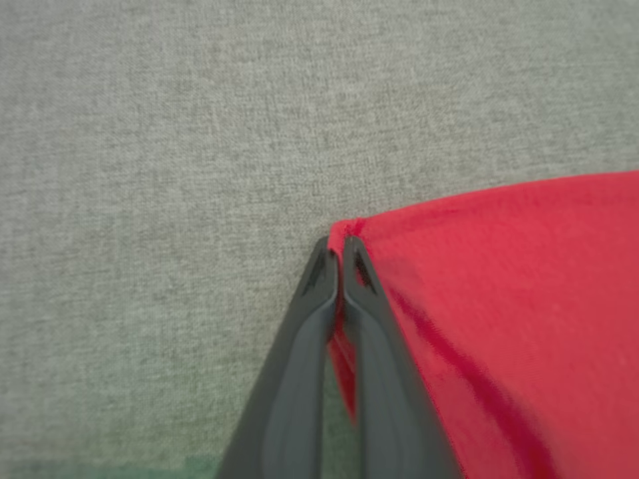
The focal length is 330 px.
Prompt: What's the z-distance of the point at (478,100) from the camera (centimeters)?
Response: Approximately 10.0 cm

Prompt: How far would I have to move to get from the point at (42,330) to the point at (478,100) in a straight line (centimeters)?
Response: Approximately 14.6 cm

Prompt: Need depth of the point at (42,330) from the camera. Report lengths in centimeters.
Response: Approximately 9.1 cm

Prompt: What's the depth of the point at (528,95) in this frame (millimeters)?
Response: Approximately 101 mm

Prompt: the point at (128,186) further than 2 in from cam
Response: Yes

